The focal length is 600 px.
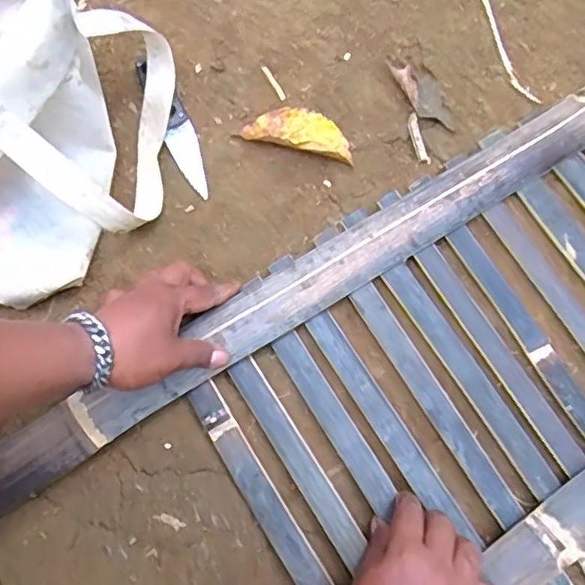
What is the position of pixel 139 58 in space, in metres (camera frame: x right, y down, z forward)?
(-0.152, -0.232, 0.594)

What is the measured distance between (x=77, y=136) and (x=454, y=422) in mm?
416

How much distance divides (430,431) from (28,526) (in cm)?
35.5

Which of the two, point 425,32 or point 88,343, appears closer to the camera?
point 88,343

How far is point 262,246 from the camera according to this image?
55.7cm

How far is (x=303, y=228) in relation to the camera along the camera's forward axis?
0.562 metres

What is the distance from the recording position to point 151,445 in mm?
522

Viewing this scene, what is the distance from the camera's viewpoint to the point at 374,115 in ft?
1.910

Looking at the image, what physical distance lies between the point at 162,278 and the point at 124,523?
8.26 inches

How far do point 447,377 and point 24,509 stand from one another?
0.386 m

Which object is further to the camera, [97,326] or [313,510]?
[313,510]

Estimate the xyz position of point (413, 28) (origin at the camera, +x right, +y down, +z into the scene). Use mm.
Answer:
(123, -267, 606)

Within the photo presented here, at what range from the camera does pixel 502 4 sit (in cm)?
61.7

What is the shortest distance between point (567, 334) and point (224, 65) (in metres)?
0.418

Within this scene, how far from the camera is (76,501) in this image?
0.511 m

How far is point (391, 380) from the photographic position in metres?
0.534

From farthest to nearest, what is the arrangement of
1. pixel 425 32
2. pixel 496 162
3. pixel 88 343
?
pixel 425 32, pixel 496 162, pixel 88 343

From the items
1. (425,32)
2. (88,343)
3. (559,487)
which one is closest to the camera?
(88,343)

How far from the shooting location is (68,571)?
1.632 ft

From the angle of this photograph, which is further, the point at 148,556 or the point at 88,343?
the point at 148,556

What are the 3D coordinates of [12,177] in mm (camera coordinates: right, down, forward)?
(-243, -100, 517)

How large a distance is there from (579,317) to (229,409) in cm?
32.7

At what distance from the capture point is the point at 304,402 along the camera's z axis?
52.8cm
